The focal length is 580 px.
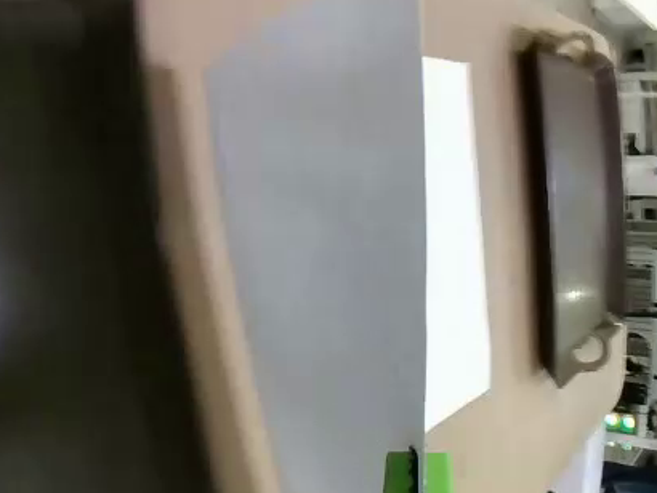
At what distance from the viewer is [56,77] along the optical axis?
234mm

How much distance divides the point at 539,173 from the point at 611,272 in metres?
0.28

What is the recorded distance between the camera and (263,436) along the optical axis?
322 millimetres

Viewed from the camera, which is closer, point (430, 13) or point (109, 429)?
point (109, 429)

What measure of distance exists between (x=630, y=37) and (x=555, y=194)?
148.68 inches

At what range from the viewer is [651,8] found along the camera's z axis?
1.10 metres

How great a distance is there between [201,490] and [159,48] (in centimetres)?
23.0

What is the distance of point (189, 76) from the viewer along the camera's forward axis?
28.9cm

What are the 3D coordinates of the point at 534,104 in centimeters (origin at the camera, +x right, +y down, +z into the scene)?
(21.3, -15.5, 57.5)

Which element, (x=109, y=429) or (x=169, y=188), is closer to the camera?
(x=109, y=429)

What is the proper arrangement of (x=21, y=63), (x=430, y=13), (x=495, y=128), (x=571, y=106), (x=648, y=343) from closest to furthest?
(x=21, y=63) < (x=430, y=13) < (x=495, y=128) < (x=571, y=106) < (x=648, y=343)

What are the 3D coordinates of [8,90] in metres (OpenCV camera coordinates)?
(-0.138, -0.070, 0.219)

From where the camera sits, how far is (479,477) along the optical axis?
51.9 cm

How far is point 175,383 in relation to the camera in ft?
0.92

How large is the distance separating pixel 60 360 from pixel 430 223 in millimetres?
296

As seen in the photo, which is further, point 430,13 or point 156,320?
point 430,13

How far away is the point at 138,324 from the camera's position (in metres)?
0.26

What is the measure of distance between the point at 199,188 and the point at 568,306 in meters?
0.52

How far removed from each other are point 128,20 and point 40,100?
0.168ft

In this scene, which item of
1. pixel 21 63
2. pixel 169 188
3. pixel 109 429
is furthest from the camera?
pixel 169 188

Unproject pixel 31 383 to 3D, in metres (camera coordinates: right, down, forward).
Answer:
(-0.131, 0.055, 0.226)

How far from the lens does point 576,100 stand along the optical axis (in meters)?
0.67

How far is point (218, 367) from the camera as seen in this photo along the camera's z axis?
30.2cm
